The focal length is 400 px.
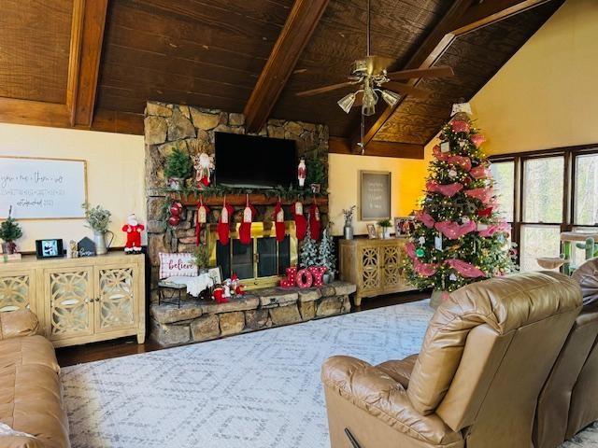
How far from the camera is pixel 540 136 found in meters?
5.65

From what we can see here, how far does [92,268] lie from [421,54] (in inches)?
181

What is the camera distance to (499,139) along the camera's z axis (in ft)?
20.2

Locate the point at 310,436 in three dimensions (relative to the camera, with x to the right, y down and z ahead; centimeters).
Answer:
(7, 131, 247)

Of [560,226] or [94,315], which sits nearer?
[94,315]

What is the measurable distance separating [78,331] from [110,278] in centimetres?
58

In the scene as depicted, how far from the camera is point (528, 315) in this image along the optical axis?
4.81 ft

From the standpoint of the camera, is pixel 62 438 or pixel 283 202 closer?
pixel 62 438

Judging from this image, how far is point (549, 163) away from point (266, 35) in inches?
167

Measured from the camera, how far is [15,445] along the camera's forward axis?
53.6 inches

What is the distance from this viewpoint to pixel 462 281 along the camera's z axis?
16.3 ft

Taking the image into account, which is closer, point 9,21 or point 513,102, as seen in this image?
point 9,21

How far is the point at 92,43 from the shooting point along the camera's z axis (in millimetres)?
3600

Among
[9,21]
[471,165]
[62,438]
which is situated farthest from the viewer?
[471,165]

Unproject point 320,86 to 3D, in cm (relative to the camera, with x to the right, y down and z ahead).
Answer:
(27, -177, 517)

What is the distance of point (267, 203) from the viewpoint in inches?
208

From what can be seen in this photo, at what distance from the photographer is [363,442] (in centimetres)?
191

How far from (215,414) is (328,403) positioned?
3.28 feet

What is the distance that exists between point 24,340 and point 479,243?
185 inches

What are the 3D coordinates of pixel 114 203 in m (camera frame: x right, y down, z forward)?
(-2.08, -0.24, 4.53)

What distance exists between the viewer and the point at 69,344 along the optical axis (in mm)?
3898

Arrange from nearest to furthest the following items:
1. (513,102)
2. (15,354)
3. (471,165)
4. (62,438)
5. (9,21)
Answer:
(62,438)
(15,354)
(9,21)
(471,165)
(513,102)

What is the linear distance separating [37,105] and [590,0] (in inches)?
258
